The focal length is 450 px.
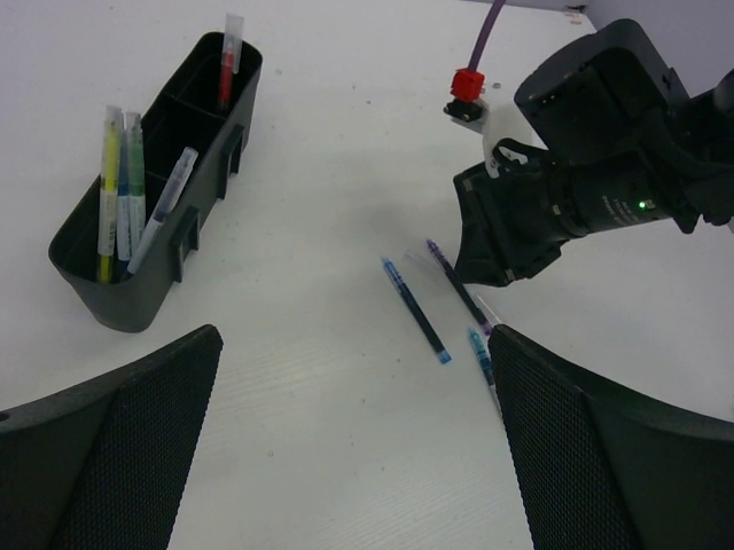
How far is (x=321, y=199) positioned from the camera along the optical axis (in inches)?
17.83

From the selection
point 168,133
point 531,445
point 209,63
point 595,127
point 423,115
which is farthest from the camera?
point 423,115

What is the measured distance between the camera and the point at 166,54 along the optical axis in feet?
1.516

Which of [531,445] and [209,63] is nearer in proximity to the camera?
[531,445]

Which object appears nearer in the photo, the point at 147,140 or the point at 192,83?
the point at 147,140

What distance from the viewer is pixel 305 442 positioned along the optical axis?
352 millimetres

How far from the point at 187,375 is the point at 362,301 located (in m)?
0.297

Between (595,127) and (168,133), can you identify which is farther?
(168,133)

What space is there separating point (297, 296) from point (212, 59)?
215 millimetres

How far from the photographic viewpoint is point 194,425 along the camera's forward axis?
0.129m

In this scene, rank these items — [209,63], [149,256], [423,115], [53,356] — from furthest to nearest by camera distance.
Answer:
[423,115]
[209,63]
[53,356]
[149,256]

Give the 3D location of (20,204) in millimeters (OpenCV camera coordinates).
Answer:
(-282, -59, 352)

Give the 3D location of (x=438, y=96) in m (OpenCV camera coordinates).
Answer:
(0.084, -0.237, 0.582)

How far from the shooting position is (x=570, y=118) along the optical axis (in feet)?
0.816

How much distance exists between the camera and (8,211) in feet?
1.140

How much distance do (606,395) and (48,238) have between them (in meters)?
0.404

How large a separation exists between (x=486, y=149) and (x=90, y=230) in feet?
0.924

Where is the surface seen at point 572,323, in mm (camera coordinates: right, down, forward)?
(222, 50, 497)

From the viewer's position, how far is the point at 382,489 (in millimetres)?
356

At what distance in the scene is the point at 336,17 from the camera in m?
0.578

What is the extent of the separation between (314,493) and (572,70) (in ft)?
1.081

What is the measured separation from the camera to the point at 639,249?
591 mm

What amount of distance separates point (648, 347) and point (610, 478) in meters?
0.524
